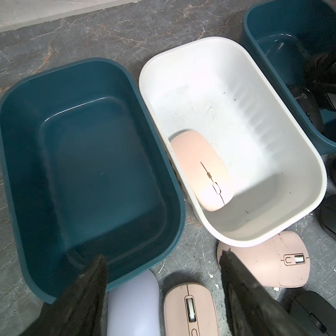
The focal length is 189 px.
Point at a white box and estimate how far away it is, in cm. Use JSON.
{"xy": [187, 50], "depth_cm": 26.4}
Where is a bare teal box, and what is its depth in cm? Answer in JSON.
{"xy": [59, 72], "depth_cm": 24.1}
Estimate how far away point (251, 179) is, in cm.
27.3
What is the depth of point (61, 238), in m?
0.232
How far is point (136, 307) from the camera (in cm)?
19.8
